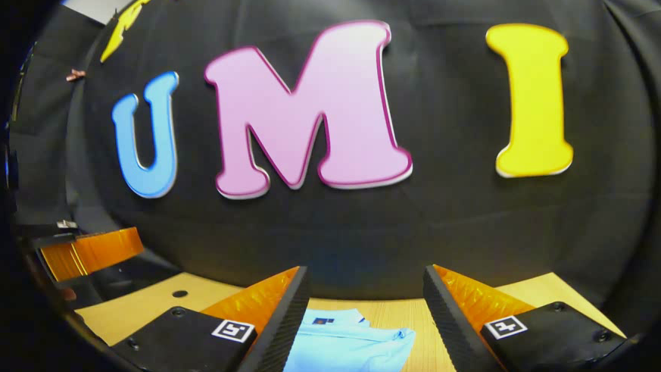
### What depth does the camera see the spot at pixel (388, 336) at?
It's about 14.1 inches away.

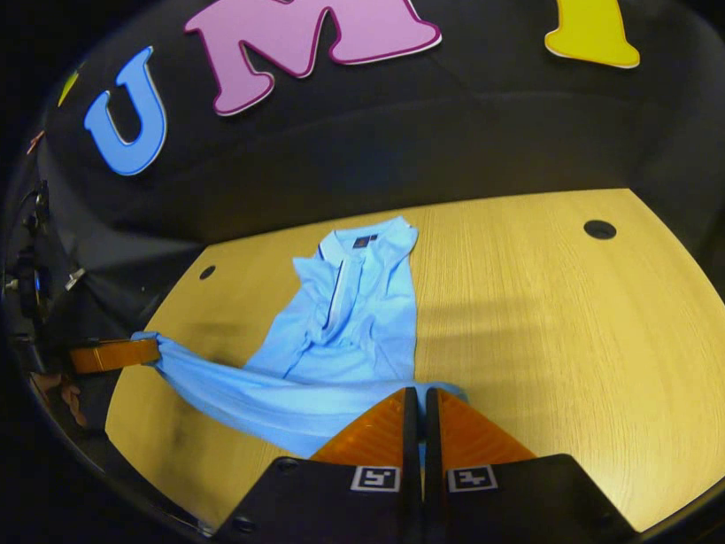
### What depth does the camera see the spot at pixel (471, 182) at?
It's about 17.9 inches away.

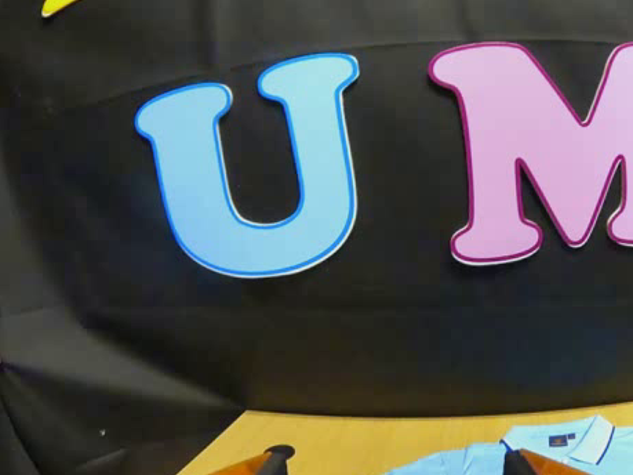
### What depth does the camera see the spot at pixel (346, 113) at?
It's about 21.5 inches away.

